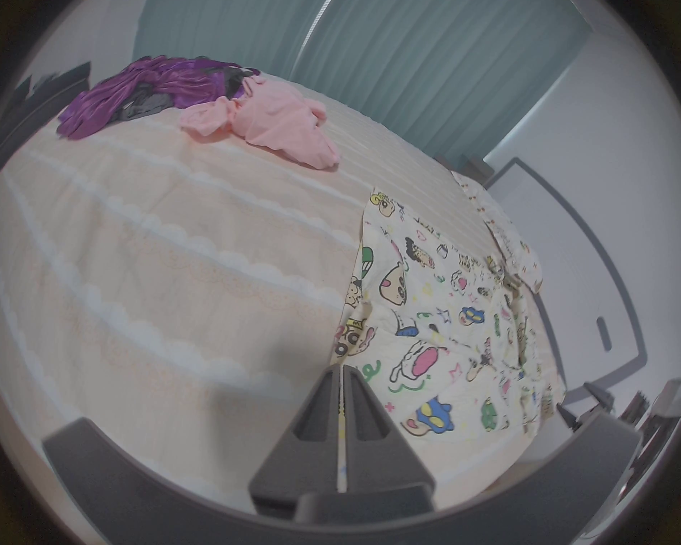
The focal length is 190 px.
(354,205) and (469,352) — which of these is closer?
(469,352)

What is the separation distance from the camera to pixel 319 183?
0.243 metres

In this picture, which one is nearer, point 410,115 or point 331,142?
point 331,142

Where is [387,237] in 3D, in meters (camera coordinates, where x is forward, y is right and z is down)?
(0.224, 0.058, -0.044)

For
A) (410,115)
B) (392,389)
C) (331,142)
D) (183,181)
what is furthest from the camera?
(410,115)

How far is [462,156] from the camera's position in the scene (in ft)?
4.284

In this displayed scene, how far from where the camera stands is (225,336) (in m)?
0.105

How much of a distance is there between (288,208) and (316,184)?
73 millimetres

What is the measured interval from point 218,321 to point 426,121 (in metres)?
1.704

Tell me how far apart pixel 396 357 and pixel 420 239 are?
0.218m

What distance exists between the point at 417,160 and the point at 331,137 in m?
0.530

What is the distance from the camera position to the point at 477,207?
776 mm

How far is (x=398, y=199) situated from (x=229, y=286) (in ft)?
1.063

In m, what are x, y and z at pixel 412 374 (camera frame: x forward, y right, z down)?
(0.129, 0.056, 0.079)

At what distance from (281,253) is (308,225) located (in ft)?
0.159

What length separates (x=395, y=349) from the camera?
0.126 metres

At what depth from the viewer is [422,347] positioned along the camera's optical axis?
0.456 feet

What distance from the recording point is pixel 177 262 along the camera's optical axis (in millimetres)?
112

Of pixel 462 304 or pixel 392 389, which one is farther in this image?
pixel 462 304

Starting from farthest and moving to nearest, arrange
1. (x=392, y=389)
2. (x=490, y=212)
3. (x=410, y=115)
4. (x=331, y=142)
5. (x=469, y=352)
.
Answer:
(x=410, y=115), (x=490, y=212), (x=331, y=142), (x=469, y=352), (x=392, y=389)

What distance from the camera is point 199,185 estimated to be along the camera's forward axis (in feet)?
0.502

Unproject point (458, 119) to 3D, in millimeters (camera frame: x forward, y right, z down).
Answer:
(1043, 920, -1191)

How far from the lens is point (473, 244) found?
1.474ft
